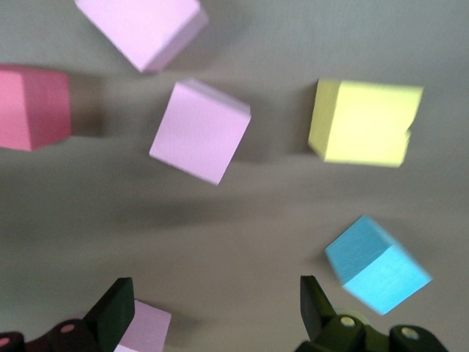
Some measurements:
Using a depth slice that isolates whichever of the pink cube located at (x=204, y=124) and the pale pink block located at (x=145, y=334) is nearer, would the slice contain the pale pink block located at (x=145, y=334)? -> no
After exchanging the two side halves of this picture, would the right half contain the pale pink block located at (x=145, y=334)? -> yes
To push the pale pink block located at (x=145, y=334) off the farther of the photo's left and right edges, which side of it do I poke, left or right? -> left
For the pale pink block located at (x=145, y=334) and the pink cube located at (x=204, y=124) to be equally far from the camera by moving only the pink cube located at (x=204, y=124), should the pink cube located at (x=204, y=124) go toward the camera or away from the camera? -> away from the camera
